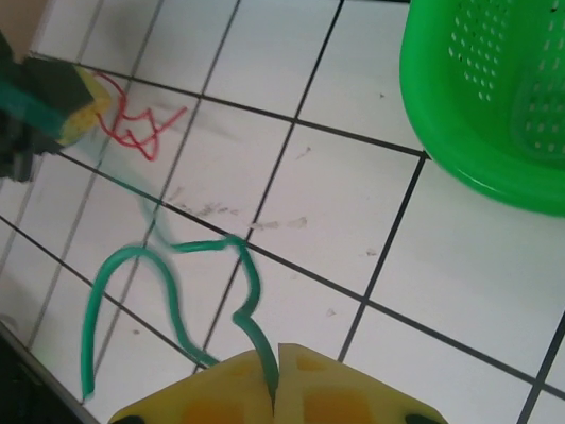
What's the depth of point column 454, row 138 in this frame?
17.0 centimeters
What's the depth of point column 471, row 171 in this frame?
16.4 centimeters
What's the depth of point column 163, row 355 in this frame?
33.7 centimeters
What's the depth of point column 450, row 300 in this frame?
24.8 centimeters
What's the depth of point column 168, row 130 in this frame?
37.8 centimeters
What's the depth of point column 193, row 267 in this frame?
33.8 centimeters
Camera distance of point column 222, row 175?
34.0 centimeters
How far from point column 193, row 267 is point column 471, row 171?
23.4 centimeters
